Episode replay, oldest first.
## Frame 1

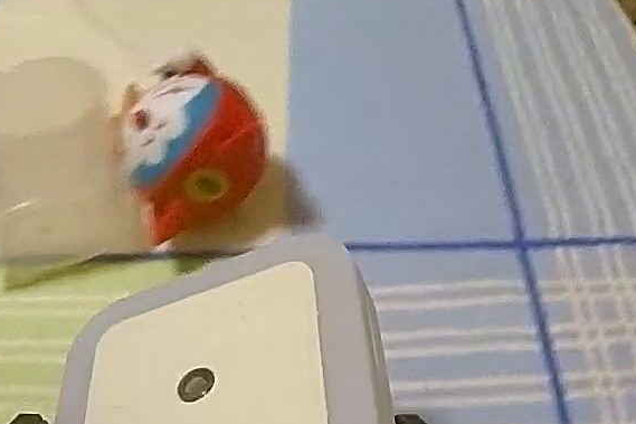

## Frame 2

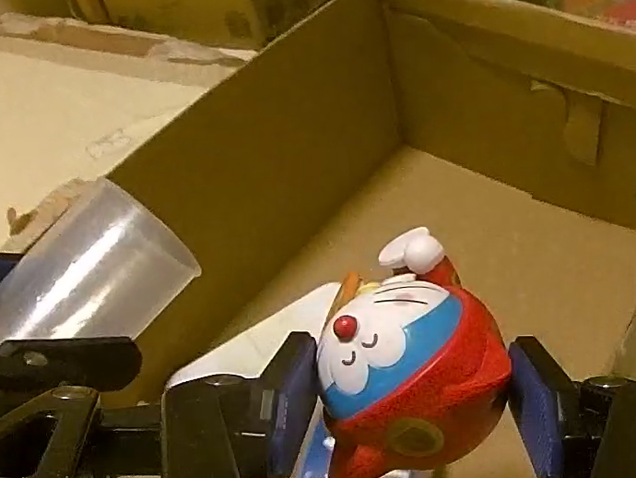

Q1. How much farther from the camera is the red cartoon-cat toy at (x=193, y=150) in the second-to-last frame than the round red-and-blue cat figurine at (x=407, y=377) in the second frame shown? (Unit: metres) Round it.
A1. 0.12m

